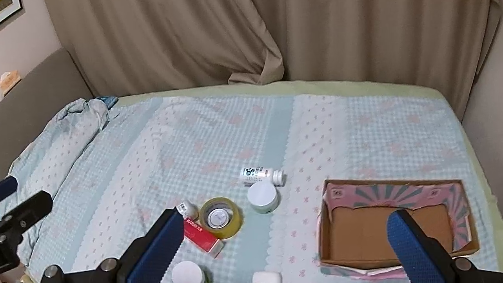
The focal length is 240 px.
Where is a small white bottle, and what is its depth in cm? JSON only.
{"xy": [249, 176], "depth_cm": 58.8}
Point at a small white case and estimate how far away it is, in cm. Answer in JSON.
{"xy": [267, 282], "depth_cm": 41.8}
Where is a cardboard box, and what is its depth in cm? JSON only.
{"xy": [352, 234], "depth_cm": 47.3}
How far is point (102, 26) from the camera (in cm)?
86.1
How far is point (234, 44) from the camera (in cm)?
87.6
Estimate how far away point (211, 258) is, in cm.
47.7
